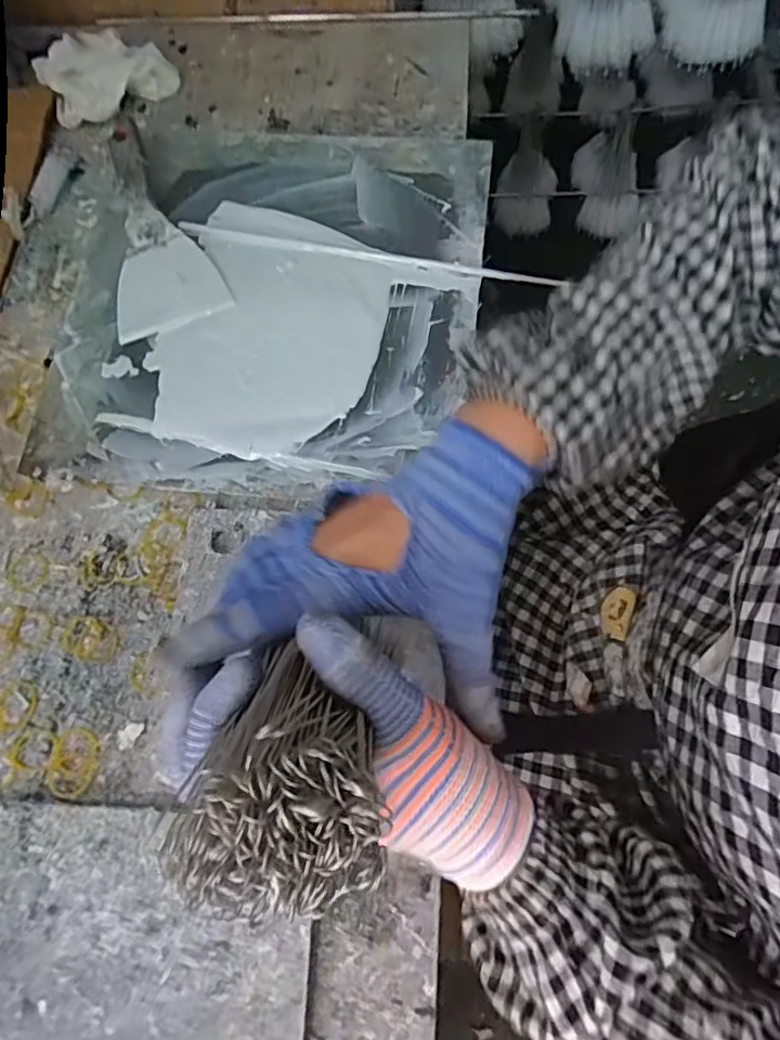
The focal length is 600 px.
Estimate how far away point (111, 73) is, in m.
0.562
